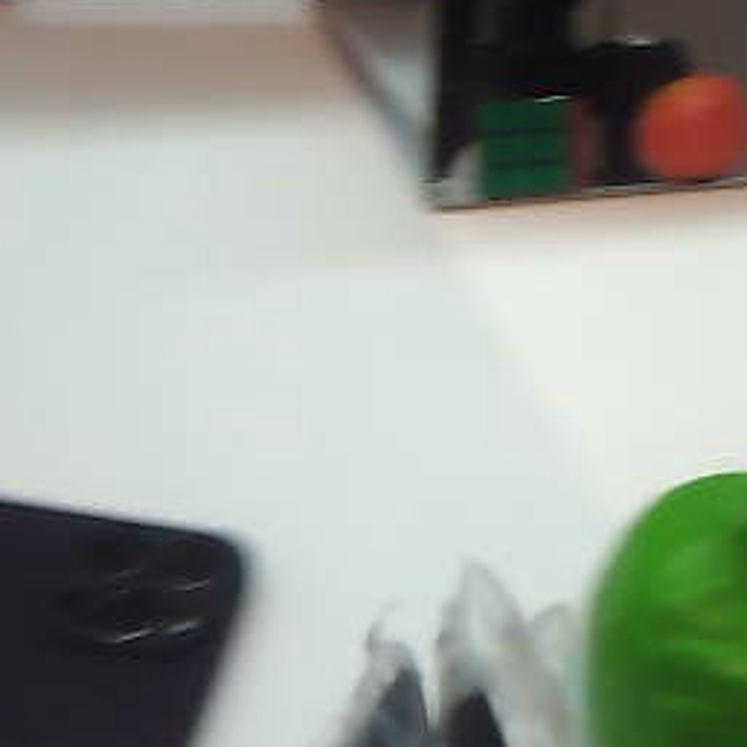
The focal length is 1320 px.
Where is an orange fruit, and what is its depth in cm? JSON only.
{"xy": [693, 132], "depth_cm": 57.4}
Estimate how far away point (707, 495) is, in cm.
31.0
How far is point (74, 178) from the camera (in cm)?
51.2
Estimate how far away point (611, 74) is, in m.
0.551
